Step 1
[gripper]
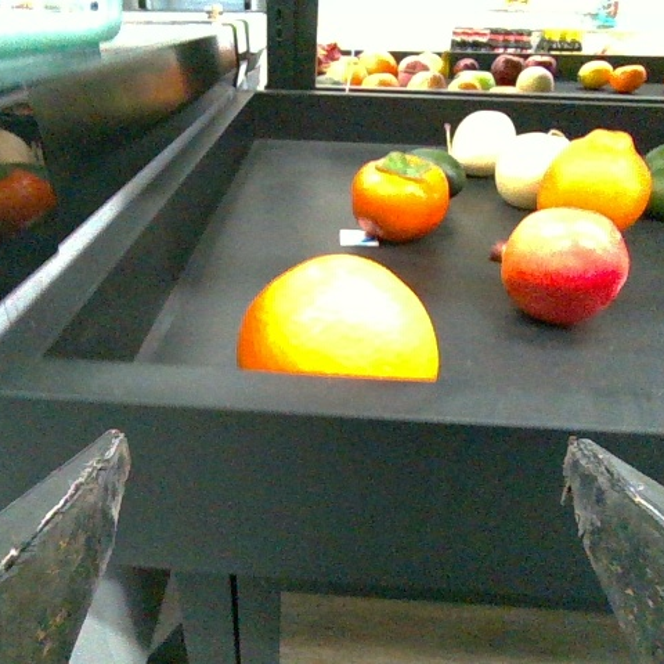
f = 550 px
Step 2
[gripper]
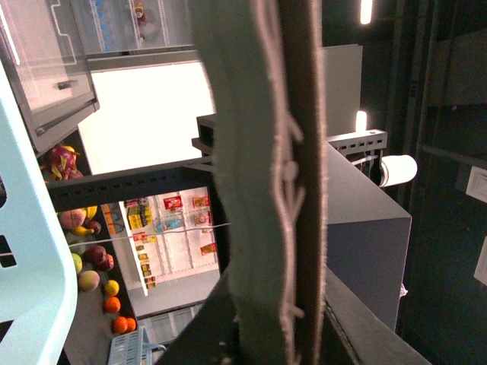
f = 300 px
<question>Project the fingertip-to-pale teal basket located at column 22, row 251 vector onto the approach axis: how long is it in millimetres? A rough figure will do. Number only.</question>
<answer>77</answer>
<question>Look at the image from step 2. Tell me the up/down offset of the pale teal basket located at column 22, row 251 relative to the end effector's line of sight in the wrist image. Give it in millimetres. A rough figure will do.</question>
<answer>down: 71</answer>
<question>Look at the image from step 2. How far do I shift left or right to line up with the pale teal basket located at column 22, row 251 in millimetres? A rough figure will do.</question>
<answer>left: 158</answer>
